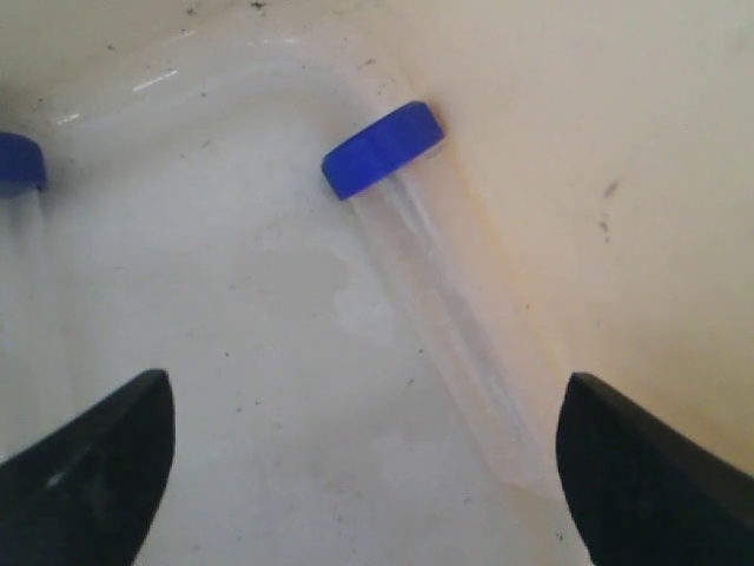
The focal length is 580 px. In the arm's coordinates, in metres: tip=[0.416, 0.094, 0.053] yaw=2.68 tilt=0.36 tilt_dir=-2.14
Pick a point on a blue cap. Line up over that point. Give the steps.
Blue cap: pixel (384, 150)
Spot straight below the gripper: (362, 363)
Gap right in the picture ≈ 0.003 m
Gap up in the picture ≈ 0.059 m
Picture right, in the arm's axes = (cos(yaw), sin(yaw)) = (cos(2.68), sin(2.68)) = (-0.895, 0.445)
Picture up, in the arm's axes = (-sin(yaw), cos(yaw)) = (-0.445, -0.895)
Move = gap right × picture right + gap up × picture up = 0.003 × (-0.895, 0.445) + 0.059 × (-0.445, -0.895) = (-0.029, -0.051) m
New position = tip + move = (0.416, 0.094) + (-0.029, -0.051) = (0.387, 0.043) m
Length of the move = √((-0.029)² + (-0.051)²) = 0.059 m
Already lined up (within 0.02 m)? 0.059 ≥ 0.02, so no
